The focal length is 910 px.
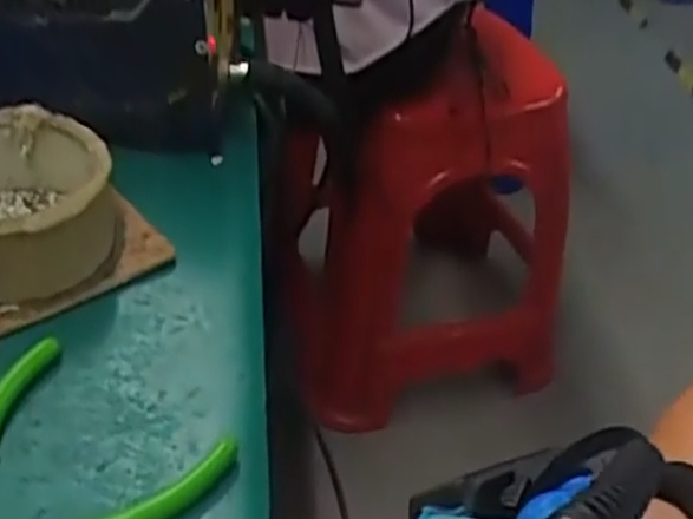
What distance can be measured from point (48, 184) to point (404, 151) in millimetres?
751

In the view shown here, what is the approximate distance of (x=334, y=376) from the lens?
49.98 inches

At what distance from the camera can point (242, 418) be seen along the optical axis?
357 millimetres

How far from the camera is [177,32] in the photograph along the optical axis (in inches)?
17.22

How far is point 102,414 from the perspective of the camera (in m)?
0.35

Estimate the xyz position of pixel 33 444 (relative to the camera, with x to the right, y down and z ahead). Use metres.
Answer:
(-0.116, 0.069, 0.335)

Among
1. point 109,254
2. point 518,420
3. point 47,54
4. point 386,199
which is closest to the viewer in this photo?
point 109,254

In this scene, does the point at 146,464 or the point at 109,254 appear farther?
the point at 109,254

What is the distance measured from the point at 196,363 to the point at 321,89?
682 mm

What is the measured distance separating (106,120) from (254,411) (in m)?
0.19

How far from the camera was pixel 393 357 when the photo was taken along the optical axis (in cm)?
126.5

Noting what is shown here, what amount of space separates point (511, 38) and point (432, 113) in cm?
23.7

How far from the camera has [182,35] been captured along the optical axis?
0.44 metres

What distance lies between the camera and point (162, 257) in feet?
1.35

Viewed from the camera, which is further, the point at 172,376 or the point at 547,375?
the point at 547,375

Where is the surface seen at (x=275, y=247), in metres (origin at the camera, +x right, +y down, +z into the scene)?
(-0.094, -0.016, 1.202)

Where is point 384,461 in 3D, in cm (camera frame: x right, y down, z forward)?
(5.7, 30.4, 137.2)

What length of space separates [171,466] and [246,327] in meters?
0.08

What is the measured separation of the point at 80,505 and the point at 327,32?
2.271 feet

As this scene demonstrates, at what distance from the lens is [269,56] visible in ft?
3.12

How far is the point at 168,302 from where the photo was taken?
400 millimetres

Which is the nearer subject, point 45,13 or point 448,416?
point 45,13

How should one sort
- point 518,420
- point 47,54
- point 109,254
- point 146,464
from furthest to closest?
point 518,420, point 47,54, point 109,254, point 146,464
